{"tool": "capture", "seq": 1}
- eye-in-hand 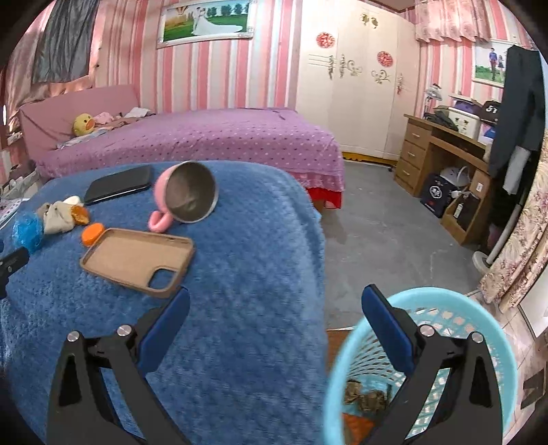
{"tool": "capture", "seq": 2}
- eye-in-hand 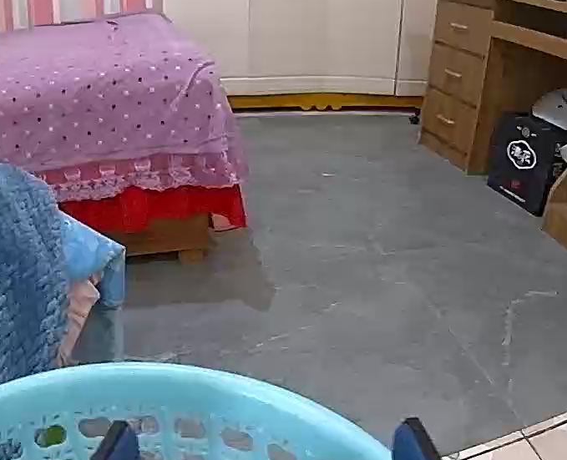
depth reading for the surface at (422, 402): 873 mm.
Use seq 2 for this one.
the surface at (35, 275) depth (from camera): 399 mm.
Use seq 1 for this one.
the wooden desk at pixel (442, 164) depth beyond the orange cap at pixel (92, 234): 1234 mm.
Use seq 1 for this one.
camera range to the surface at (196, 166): 251 mm.
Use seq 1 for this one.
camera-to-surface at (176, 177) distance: 241 mm.
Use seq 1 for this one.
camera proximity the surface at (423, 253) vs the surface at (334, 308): The surface at (334, 308).
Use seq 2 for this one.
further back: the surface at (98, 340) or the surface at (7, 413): The surface at (98, 340).
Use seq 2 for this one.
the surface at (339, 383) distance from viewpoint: 913 mm.
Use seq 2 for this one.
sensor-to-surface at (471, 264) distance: 1325 mm.
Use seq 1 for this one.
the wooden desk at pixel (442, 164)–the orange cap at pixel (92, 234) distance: 2264 mm.
